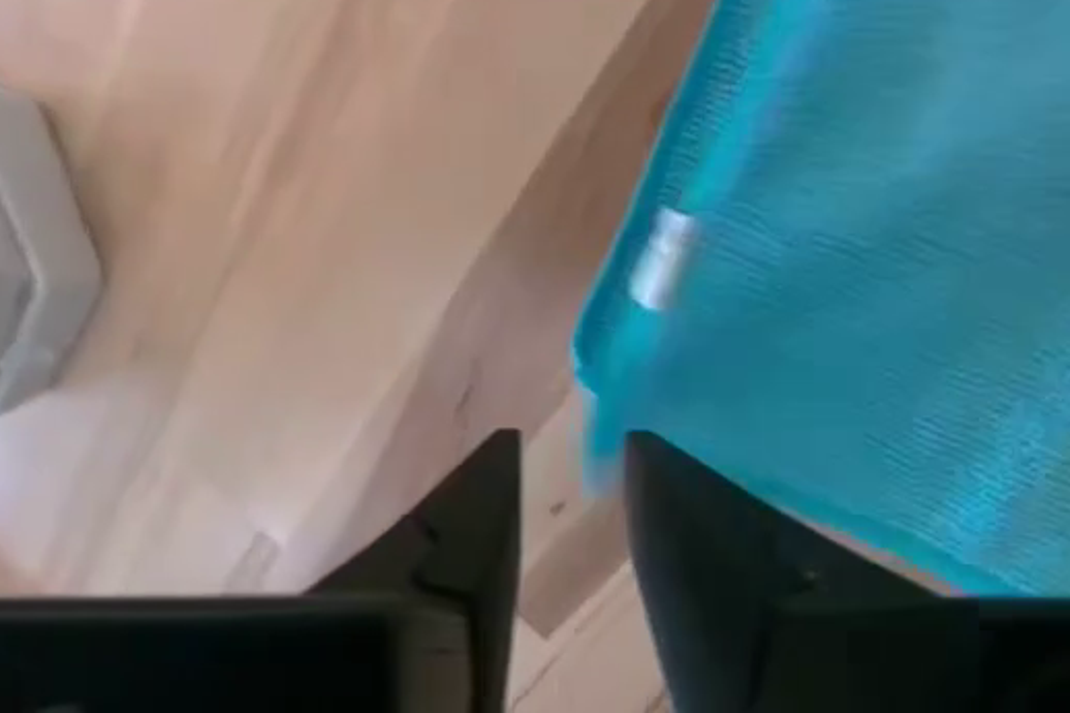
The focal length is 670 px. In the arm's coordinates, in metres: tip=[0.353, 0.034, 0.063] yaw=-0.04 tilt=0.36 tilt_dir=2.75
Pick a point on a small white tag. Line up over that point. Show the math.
Small white tag: pixel (664, 259)
Where the gripper would land: (655, 357)
Gap right in the picture ≈ 0.001 m
Gap up in the picture ≈ 0.026 m
Picture right, in the arm's axes = (cos(yaw), sin(yaw)) = (cos(-0.04), sin(-0.04)) = (0.999, -0.040)
Picture up, in the arm's axes = (-sin(yaw), cos(yaw)) = (0.040, 0.999)
Move = gap right · picture right + gap up · picture up = 0.001 · (0.999, -0.040) + 0.026 · (0.040, 0.999) = (0.002, 0.026) m
Target = tip + move = (0.353, 0.034) + (0.002, 0.026) = (0.355, 0.060) m
Length of the move = √(0.002² + 0.026²) = 0.026 m
Already lined up (within 0.02 m)? 0.026 ≥ 0.02, so no
